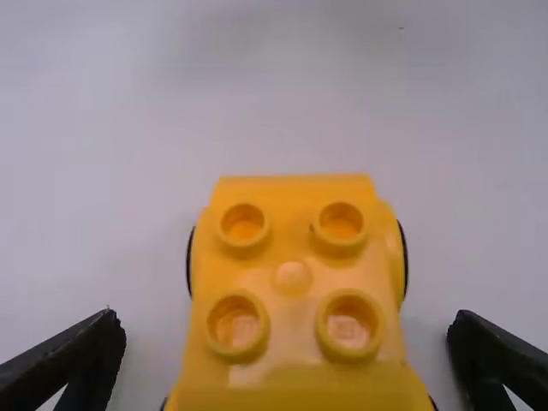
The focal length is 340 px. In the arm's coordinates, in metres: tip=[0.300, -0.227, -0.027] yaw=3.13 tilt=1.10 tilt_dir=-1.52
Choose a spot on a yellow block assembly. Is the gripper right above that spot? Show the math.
Yellow block assembly: pixel (297, 257)
Where the gripper would land: (283, 330)
Offset right in the image ≈ 0.007 m
Offset up in the image ≈ 0.009 m
Image right, in the arm's axes = (cos(yaw), sin(yaw)) = (cos(3.13), sin(3.13)) = (-1.000, 0.012)
Image up, in the arm's axes = (-sin(yaw), cos(yaw)) = (-0.012, -1.000)
Move = offset right × image right + offset up × image up = 0.007 × (-1.000, 0.012) + 0.009 × (-0.012, -1.000) = (-0.007, -0.009) m
Target = tip + move = (0.300, -0.227) + (-0.007, -0.009) = (0.293, -0.236) m
Distance to move = √((-0.007)² + (-0.009)²) = 0.011 m
Lined up (within 0.02 m)? 0.011 < 0.02, so yes
